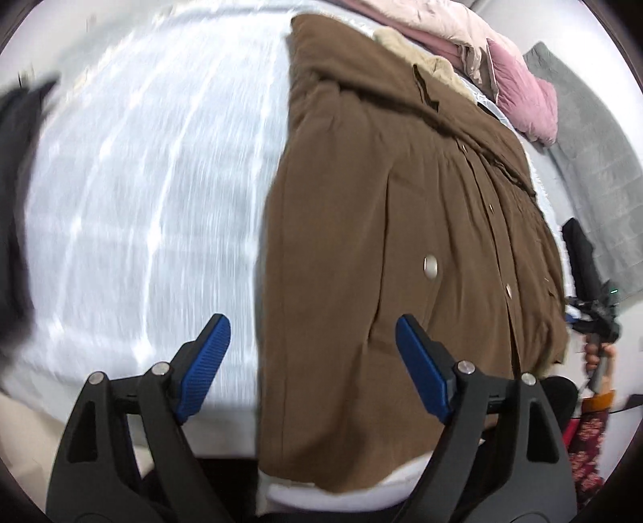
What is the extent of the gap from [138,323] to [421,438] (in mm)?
205

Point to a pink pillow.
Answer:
(522,96)

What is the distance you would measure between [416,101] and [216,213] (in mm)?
290

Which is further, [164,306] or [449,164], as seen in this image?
[449,164]

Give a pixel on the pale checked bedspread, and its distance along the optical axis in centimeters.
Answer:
(141,181), 14.8 centimeters

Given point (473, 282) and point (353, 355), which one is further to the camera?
point (473, 282)

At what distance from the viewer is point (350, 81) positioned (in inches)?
8.96

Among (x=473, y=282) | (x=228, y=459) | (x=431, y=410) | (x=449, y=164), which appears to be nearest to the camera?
(x=431, y=410)

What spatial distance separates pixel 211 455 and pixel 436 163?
0.329 meters

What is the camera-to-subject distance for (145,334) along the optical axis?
0.118 m

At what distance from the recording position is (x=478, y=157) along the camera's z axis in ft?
1.020

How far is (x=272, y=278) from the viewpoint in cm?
14.5

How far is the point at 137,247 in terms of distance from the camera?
0.438 ft

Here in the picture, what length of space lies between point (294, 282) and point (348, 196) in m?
0.076

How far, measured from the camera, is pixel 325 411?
0.408 feet

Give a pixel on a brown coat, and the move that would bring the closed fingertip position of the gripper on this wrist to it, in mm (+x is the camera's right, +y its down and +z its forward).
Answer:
[402, 241], offset (68, -45, 50)

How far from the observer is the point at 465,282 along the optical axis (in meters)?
0.187

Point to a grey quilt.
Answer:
[595,133]

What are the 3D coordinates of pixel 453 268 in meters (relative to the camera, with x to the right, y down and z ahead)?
(0.122, 0.012, 0.189)

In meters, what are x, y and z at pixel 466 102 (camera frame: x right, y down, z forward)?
(0.316, -0.313, 0.364)

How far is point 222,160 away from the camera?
17.6 centimetres
